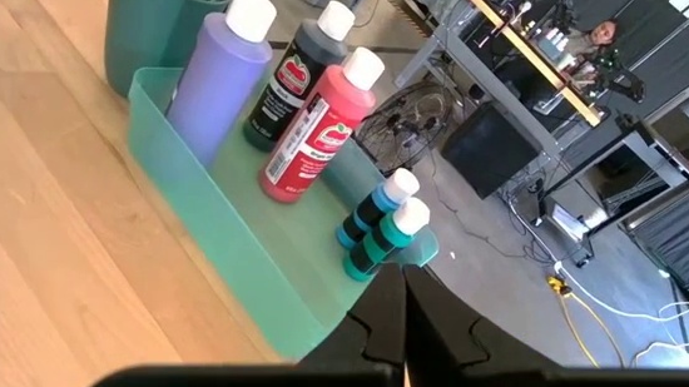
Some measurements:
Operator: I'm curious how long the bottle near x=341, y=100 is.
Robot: roughly 165 millimeters
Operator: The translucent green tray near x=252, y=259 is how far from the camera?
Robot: roughly 284 millimeters
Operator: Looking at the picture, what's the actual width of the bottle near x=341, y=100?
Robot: roughly 45 millimeters
